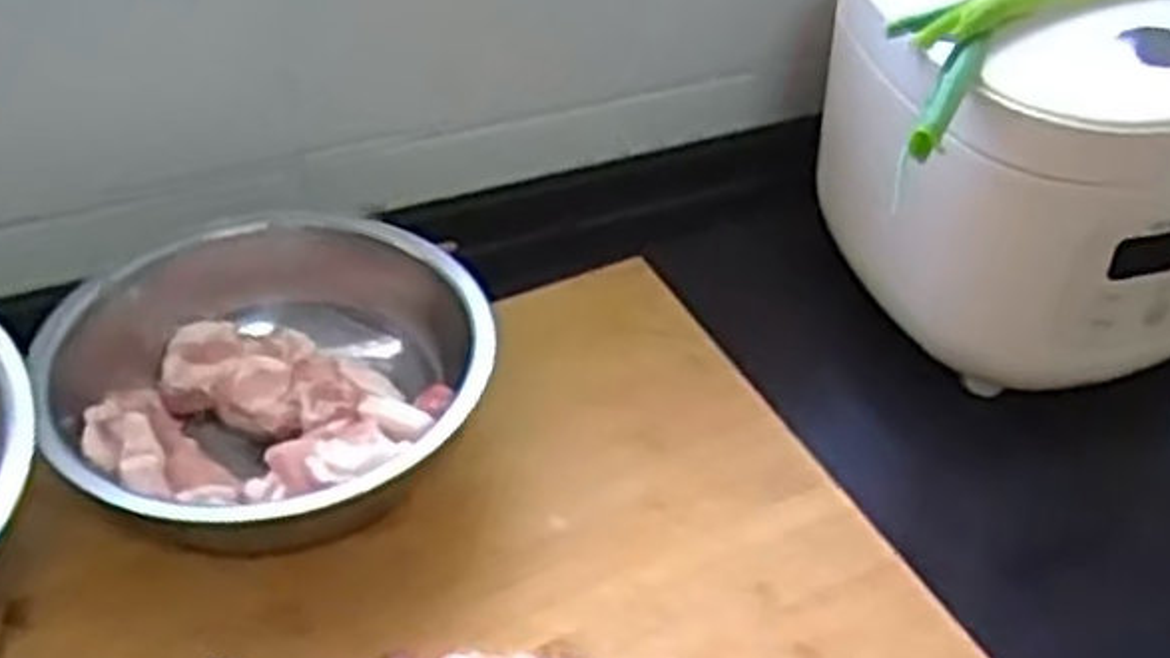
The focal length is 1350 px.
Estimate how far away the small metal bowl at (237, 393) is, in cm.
65.5
